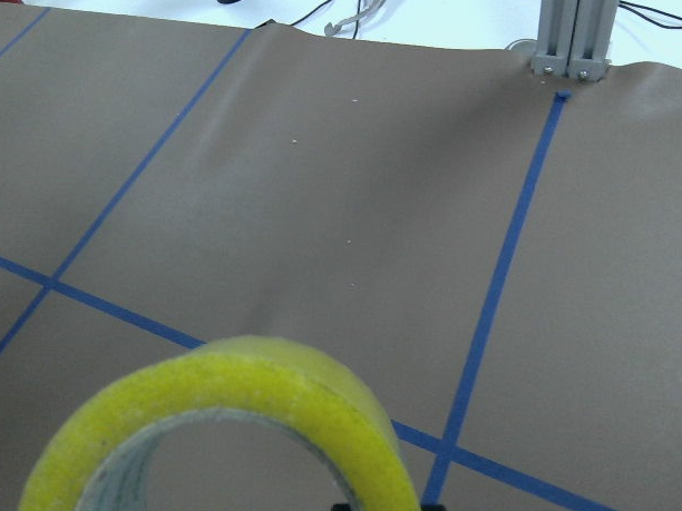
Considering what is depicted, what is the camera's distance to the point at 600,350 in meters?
0.36

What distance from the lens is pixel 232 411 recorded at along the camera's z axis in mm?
118

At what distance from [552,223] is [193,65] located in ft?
1.59

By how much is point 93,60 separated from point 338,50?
36.2 cm

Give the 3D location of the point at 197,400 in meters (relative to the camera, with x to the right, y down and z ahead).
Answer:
(-0.032, 0.032, 0.115)

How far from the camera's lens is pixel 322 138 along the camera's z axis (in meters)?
0.54

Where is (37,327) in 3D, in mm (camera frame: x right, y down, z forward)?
(-283, 68, 481)

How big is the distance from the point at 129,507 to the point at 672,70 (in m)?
0.56

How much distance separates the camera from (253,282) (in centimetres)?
45.6

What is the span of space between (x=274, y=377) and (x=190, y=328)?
349 mm

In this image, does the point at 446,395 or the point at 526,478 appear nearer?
the point at 526,478

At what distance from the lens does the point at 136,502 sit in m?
0.15

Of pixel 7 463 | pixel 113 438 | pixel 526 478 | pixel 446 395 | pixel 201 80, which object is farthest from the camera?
pixel 201 80

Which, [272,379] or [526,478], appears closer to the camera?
[272,379]

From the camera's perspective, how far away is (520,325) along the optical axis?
1.253 ft

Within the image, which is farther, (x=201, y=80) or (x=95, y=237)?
(x=201, y=80)

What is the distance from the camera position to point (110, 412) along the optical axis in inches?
4.51

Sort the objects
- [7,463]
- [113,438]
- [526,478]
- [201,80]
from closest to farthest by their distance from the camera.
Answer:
[113,438], [526,478], [7,463], [201,80]

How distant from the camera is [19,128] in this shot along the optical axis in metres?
0.67

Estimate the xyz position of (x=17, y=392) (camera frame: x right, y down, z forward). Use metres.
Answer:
(-0.280, 0.119, 0.445)

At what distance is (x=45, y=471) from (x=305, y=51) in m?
0.59

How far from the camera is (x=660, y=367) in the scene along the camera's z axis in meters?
0.34

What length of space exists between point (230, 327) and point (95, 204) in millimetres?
241
